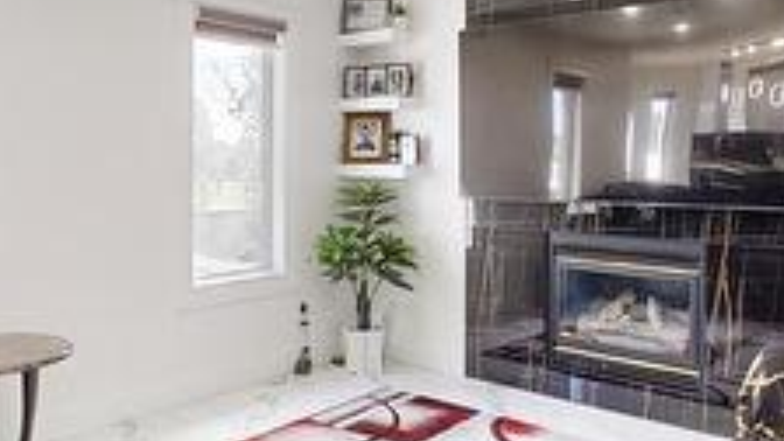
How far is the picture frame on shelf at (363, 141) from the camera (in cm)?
463.7
